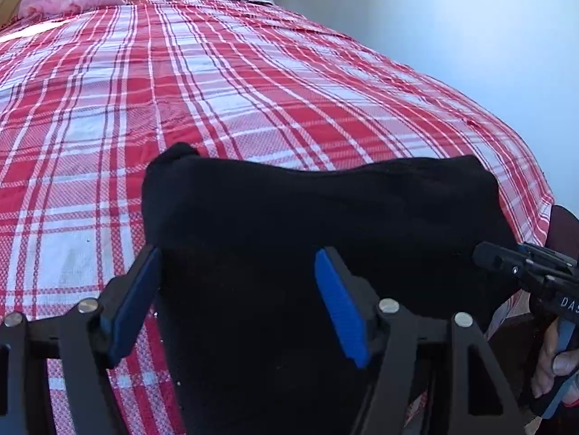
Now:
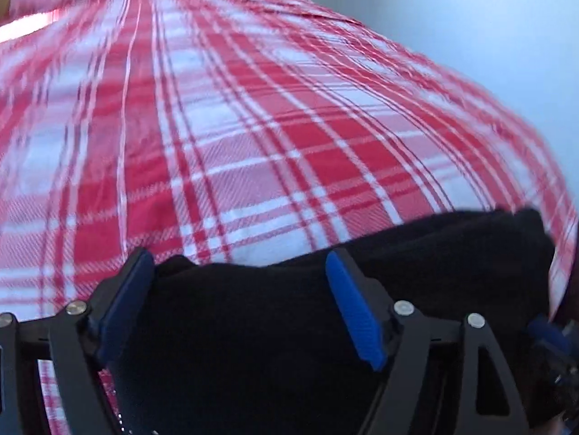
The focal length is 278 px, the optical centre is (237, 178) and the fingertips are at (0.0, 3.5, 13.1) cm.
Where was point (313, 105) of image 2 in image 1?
[308, 97]
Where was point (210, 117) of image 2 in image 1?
[227, 102]
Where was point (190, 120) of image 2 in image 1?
[212, 104]
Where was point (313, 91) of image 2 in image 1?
[308, 88]
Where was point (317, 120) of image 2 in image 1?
[313, 107]
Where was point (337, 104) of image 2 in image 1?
[328, 98]
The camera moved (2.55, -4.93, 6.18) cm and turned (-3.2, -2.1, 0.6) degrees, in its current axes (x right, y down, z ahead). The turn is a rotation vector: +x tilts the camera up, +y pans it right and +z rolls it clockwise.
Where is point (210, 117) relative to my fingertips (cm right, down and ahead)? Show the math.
In image 1: (227, 102)
Lens distortion: small
With the camera's turn undone = (227, 102) rotated by (3.2, 2.1, -0.6) degrees = (236, 85)
Parallax in y = 85 - 117 = -32 px
Pixels from centre = 85 - 178 = -93 px
Depth = (focal length * move down - pixels from centre * move ahead) / parallax = (278 * (-4.93) - (-93) * 6.18) / (-32) = (-1370.54 - (-574.74)) / (-32) = -795.8 / (-32) = 24.9 cm
Right of the camera: about -2.5 cm
Down from the camera: about -5.6 cm
From the fingertips = (right, down, depth) - fingertips = (-2.5, -5.6, 24.9) - (0.0, 3.5, 13.1) = (-2.5, -9.1, 11.8) cm
Would the fingertips close on that exact spot? no
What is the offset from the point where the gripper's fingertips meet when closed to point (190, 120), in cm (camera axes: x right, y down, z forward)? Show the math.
In image 1: (212, 104)
Lens distortion: small
With the camera's turn undone = (212, 104) rotated by (3.2, 2.1, -0.6) degrees = (221, 88)
Parallax in y = 88 - 120 = -32 px
Pixels from centre = 88 - 178 = -90 px
Depth = (focal length * move down - pixels from centre * move ahead) / parallax = (278 * (-4.93) - (-90) * 6.18) / (-32) = (-1370.54 - (-556.2)) / (-32) = -814.34 / (-32) = 25.4 cm
Right of the camera = (x - centre x) * depth / focal length = (190 - 237) * 25.4 / 278 = -4.3 cm
Down from the camera = (y - centre y) * depth / focal length = (120 - 178) * 25.4 / 278 = -5.3 cm
From the fingertips = (right, down, depth) - fingertips = (-4.3, -5.3, 25.4) - (0.0, 3.5, 13.1) = (-4.3, -8.8, 12.3) cm
Would the fingertips close on that exact spot? no
